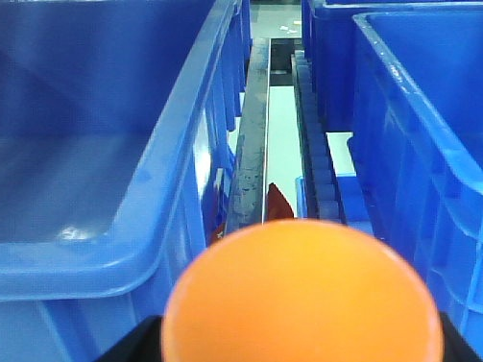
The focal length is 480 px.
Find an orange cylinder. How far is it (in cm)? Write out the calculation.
Pixel: (302, 316)
Opposite edges: (161, 339), (443, 339)
Size in the image = 443 − 161 = 282 px
True size ≈ 4.6 cm
Depth = focal length × true size ÷ size in the image = 480 × 4.6 ÷ 282 = 7.8 cm
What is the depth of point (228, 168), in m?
0.489
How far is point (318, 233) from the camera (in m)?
0.094
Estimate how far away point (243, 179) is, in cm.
47.8
